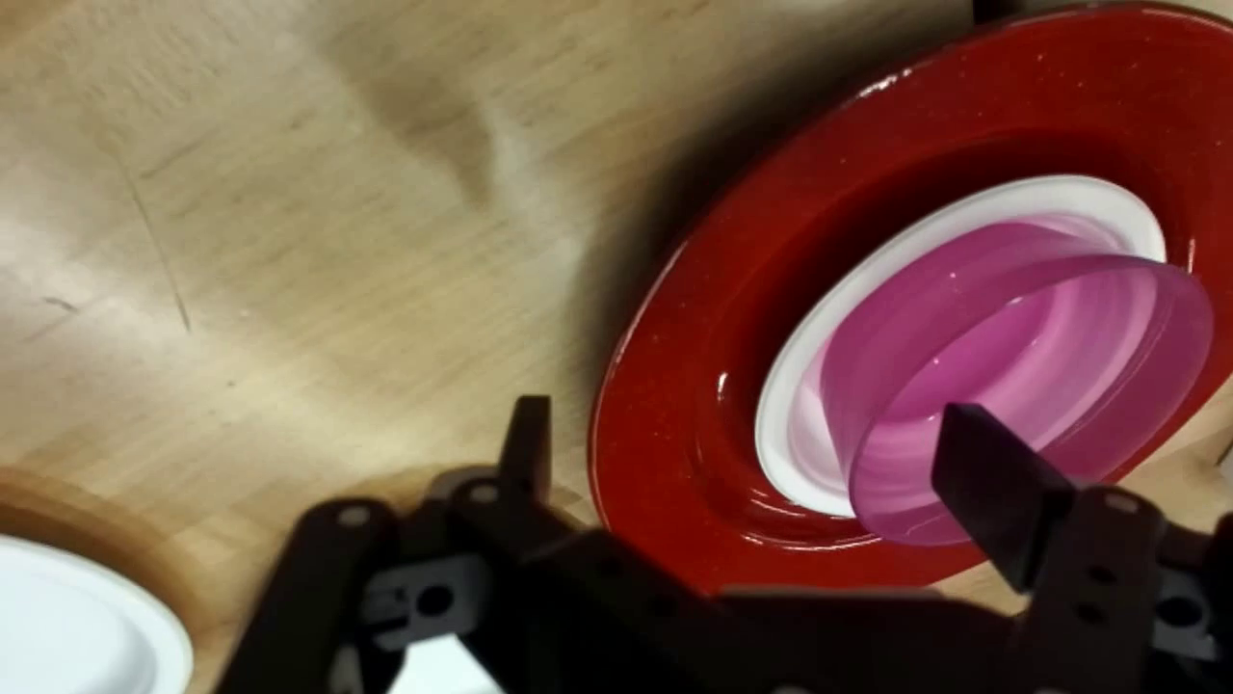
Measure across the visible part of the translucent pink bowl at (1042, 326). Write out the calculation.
Actual size ≈ 13.0 cm
Opposite edges: (835, 445), (1196, 282)
Size in the image = sqrt((1196 - 835)^2 + (445 - 282)^2) = 396 px
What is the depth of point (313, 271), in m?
0.19
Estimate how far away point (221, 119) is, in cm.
16.1
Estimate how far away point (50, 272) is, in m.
0.17
